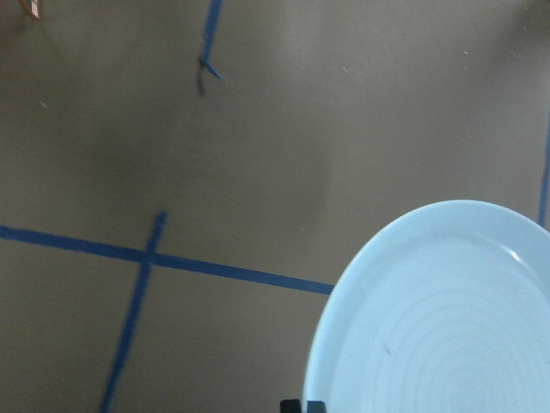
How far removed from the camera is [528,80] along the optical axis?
43.1 centimetres

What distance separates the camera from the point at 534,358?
20.6 centimetres

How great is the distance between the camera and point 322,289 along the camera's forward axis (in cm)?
35.6

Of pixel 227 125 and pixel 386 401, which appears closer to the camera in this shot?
pixel 386 401

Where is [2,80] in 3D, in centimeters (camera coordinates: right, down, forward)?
(-19.8, -9.3, 28.8)

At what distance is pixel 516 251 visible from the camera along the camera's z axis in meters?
0.21

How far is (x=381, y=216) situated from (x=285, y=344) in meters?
0.15

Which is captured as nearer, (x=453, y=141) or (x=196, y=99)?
(x=196, y=99)

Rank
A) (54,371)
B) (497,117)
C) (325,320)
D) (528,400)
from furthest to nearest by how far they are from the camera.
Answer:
1. (497,117)
2. (54,371)
3. (528,400)
4. (325,320)

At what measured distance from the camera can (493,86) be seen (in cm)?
41.7

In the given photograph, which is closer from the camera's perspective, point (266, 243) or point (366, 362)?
point (366, 362)

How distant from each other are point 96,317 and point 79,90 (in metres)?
0.17

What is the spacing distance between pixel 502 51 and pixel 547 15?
3.35 inches

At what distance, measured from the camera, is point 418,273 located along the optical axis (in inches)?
7.61

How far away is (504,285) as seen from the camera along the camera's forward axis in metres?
0.21

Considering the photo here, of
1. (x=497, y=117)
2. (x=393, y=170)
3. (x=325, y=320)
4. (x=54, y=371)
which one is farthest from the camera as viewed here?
(x=497, y=117)

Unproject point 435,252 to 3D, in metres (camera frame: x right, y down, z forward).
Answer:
(0.079, 0.022, 0.197)

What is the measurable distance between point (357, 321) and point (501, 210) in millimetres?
94

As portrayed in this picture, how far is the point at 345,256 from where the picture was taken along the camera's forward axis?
0.36 m

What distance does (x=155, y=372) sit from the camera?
12.34 inches

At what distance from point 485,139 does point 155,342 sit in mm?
371

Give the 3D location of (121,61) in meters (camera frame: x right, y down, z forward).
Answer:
(-0.120, -0.115, 0.312)

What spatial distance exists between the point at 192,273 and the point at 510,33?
0.41 metres
